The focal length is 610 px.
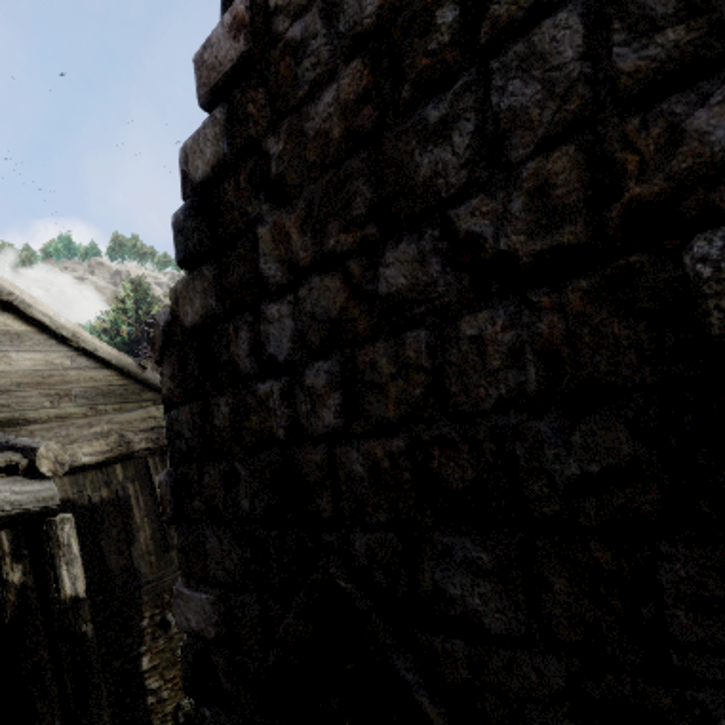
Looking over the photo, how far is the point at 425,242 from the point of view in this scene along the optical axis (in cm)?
253

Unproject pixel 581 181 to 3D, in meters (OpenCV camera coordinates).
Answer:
(0.67, -0.54, 2.05)

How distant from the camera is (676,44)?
1.86 m

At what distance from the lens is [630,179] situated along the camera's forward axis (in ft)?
6.34

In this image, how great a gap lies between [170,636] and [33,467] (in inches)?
184

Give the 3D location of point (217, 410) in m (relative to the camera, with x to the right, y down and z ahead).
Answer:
(-0.93, 0.32, 3.81)

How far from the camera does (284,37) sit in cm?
330

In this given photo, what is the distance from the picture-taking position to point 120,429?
10.2 metres

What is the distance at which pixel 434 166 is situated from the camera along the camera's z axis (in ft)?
8.22

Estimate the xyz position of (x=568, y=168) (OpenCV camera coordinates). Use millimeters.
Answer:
(636, -590, 2084)

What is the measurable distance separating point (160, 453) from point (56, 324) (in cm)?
281

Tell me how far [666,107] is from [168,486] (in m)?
3.65

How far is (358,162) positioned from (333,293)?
0.58 meters

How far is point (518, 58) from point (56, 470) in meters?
6.85

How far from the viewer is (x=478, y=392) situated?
230cm

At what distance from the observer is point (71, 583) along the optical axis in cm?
681

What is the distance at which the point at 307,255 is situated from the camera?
312 cm
